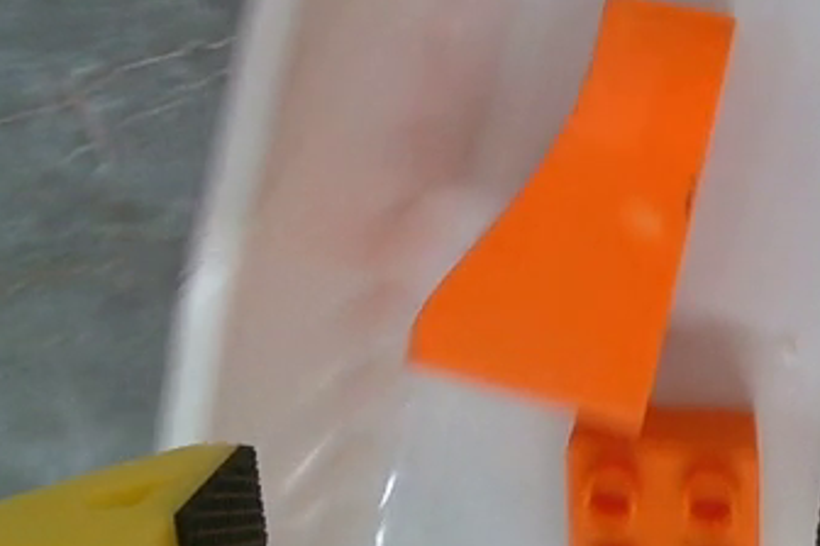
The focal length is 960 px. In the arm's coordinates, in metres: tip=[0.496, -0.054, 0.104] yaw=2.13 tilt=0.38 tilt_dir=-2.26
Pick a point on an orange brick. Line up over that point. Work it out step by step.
Orange brick: at (586, 205)
Where the gripper would land: (586, 339)
Offset right in the picture ~ 0.001 m
Offset up in the picture ~ 0.020 m
Picture right, in the arm's axes = (cos(yaw), sin(yaw)) = (cos(2.13), sin(2.13)) = (-0.531, 0.848)
Picture up, in the arm's axes = (-sin(yaw), cos(yaw)) = (-0.848, -0.531)
Move = offset right * picture right + offset up * picture up = 0.001 * (-0.531, 0.848) + 0.020 * (-0.848, -0.531) = (-0.017, -0.010) m
Goal = tip + move = (0.496, -0.054) + (-0.017, -0.010) = (0.479, -0.064) m
Length of the move = sqrt((-0.017)**2 + (-0.010)**2) = 0.01972 m
Lined up before the move (within 0.02 m)? 0.01972 < 0.02, so yes
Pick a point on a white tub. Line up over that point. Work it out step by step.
White tub: at (286, 35)
Where the gripper would land: (586, 339)
Offset right in the picture ~ -0.032 m
Offset up in the picture ~ 0.046 m
Picture right, in the arm's axes = (cos(yaw), sin(yaw)) = (cos(2.13), sin(2.13)) = (-0.531, 0.848)
Picture up, in the arm's axes = (-sin(yaw), cos(yaw)) = (-0.848, -0.531)
Move = offset right * picture right + offset up * picture up = -0.032 * (-0.531, 0.848) + 0.046 * (-0.848, -0.531) = (-0.022, -0.052) m
Goal = tip + move = (0.496, -0.054) + (-0.022, -0.052) = (0.474, -0.106) m
Length of the move = sqrt((-0.022)**2 + (-0.052)**2) = 0.056 m
Lined up before the move (within 0.02 m)? 0.056 >= 0.02, so no
